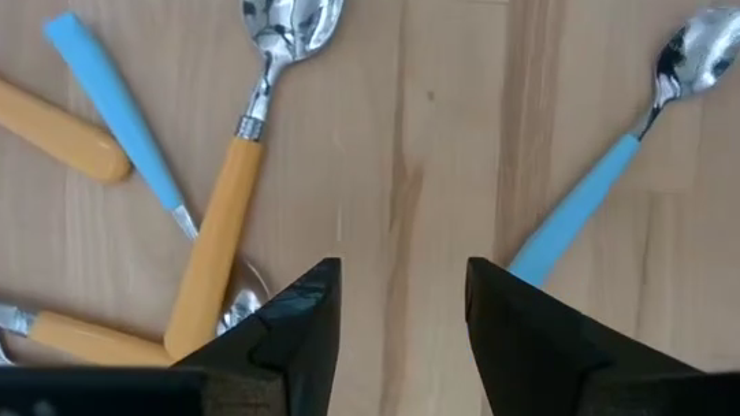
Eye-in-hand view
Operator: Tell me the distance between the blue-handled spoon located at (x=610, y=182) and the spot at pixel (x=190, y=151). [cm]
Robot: Around 18 cm.
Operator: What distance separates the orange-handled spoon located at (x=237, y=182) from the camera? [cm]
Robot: 18 cm from the camera.
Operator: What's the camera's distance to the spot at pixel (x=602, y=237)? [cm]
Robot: Around 20 cm.
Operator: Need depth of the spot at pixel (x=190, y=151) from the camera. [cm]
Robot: 19 cm, roughly.
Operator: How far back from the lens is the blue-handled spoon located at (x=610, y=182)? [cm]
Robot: About 20 cm from the camera.
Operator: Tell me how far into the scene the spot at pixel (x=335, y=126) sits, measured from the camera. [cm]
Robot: Its depth is about 19 cm.
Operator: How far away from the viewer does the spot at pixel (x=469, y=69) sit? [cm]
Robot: Depth: 19 cm.
